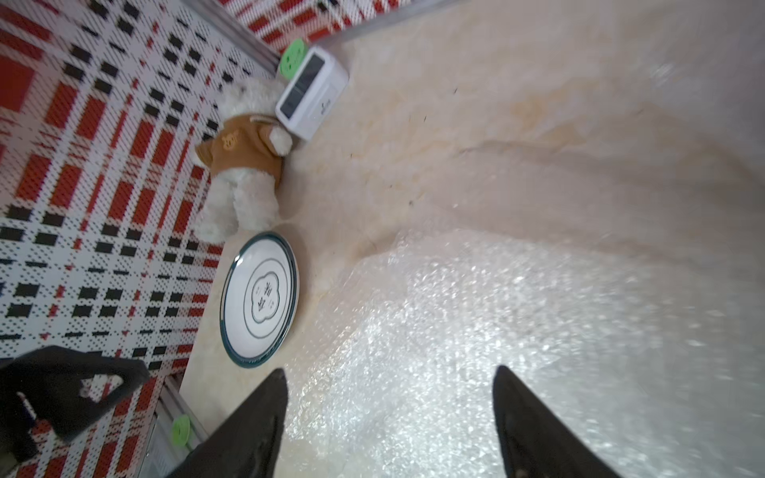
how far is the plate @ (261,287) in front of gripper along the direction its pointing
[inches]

around 12.3 inches

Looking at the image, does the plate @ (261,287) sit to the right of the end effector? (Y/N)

N

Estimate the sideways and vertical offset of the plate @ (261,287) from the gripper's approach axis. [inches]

8.3 inches to the left; 7.6 inches down

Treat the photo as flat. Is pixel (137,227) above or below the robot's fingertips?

above

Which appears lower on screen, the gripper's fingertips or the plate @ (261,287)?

the gripper's fingertips

